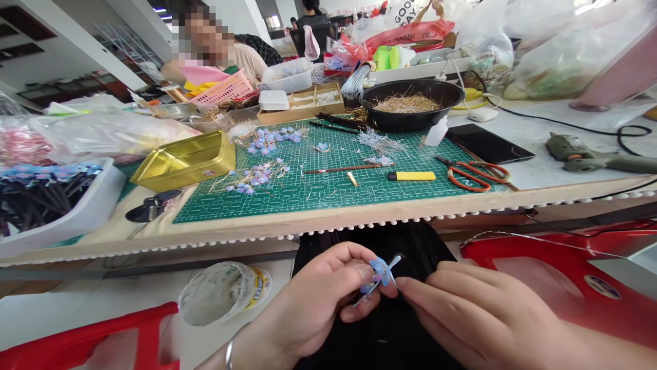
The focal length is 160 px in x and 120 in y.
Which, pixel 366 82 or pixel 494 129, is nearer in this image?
pixel 494 129

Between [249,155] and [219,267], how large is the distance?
79.0 cm

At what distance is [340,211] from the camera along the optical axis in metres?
0.281

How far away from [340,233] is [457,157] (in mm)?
351

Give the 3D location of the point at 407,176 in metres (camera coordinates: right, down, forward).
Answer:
(0.139, -0.023, 0.305)

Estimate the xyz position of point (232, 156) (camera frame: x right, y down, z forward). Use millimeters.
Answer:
(-265, -100, 422)

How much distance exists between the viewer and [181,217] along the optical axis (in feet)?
1.063

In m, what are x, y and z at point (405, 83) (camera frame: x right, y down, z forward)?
(0.203, -0.385, 0.460)

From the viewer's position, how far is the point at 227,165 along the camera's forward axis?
39.1 cm

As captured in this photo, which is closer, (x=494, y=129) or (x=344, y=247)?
(x=344, y=247)

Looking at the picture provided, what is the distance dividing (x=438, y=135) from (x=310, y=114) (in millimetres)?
404

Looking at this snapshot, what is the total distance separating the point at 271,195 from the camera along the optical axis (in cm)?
32.5

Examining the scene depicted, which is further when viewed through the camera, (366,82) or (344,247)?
(366,82)

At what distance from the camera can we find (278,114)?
1.784ft

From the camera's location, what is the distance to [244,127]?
560 mm

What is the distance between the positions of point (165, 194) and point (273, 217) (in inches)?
10.84

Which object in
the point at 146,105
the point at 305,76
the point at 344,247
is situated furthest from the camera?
the point at 146,105

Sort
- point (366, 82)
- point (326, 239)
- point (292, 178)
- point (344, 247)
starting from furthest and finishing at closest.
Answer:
point (366, 82)
point (326, 239)
point (292, 178)
point (344, 247)

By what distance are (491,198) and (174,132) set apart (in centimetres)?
82.5

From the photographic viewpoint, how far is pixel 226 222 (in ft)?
0.963

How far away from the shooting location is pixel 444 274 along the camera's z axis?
11.8 cm

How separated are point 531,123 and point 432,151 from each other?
0.778ft

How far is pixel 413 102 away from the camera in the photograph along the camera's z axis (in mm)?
439
